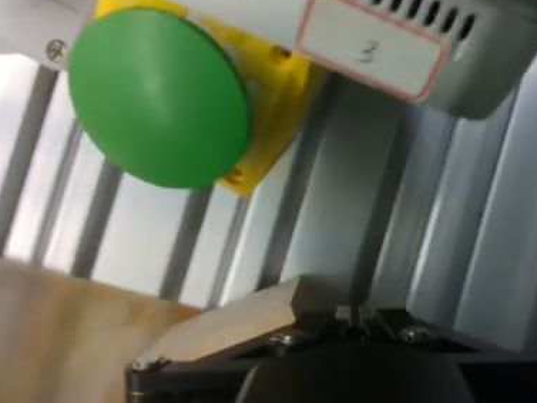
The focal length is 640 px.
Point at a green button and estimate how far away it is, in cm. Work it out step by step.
Location: (155, 84)
Opposite edges: (88, 27), (230, 169)
Size in pixels = √((230 - 88)² + (169 - 27)²) = 201 px
Real size ≈ 5.9 cm
Depth = focal length · real size / size in pixels = 640 · 5.9 / 201 = 18.8 cm
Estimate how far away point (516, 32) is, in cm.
10.5
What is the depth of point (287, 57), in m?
0.204
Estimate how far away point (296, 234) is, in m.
0.287
